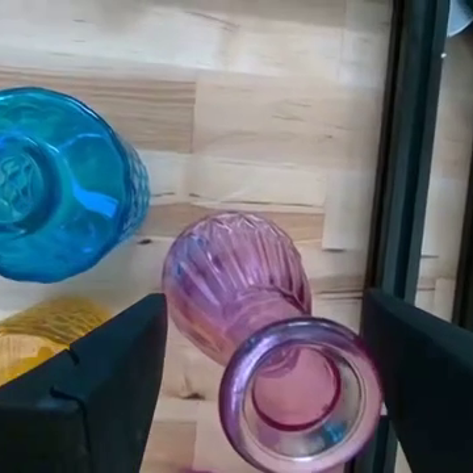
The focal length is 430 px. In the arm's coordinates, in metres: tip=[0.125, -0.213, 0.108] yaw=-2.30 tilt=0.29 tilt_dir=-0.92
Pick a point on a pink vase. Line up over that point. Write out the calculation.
Pink vase: pixel (300, 386)
Going straight down, the gripper lands at: (266, 309)
Offset right in the picture ≈ 0.005 m
Offset up in the picture ≈ -0.013 m
Picture right, in the arm's axes = (cos(yaw), sin(yaw)) = (cos(-2.30), sin(-2.30)) = (-0.666, -0.746)
Picture up, in the arm's axes = (-sin(yaw), cos(yaw)) = (0.746, -0.666)
Move = offset right × picture right + offset up × picture up = 0.005 × (-0.666, -0.746) + (-0.013) × (0.746, -0.666) = (-0.013, 0.005) m
Goal = tip + move = (0.125, -0.213) + (-0.013, 0.005) = (0.112, -0.208) m
Length of the move = √((-0.013)² + 0.005²) = 0.014 m
Lined up already (within 0.02 m)? 0.014 < 0.02, so yes
